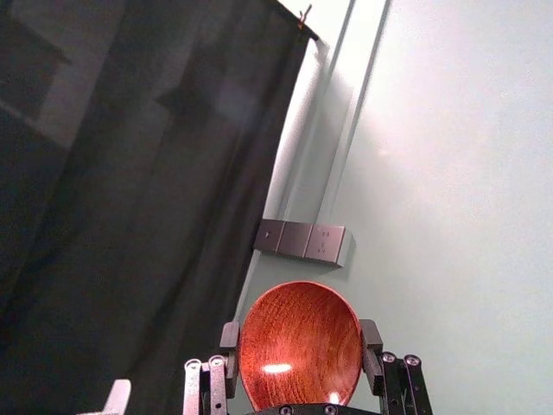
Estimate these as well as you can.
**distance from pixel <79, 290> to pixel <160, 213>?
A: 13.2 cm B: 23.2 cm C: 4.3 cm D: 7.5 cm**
B

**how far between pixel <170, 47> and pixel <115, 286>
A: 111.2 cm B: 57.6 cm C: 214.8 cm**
B

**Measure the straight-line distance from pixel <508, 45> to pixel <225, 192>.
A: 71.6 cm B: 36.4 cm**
A

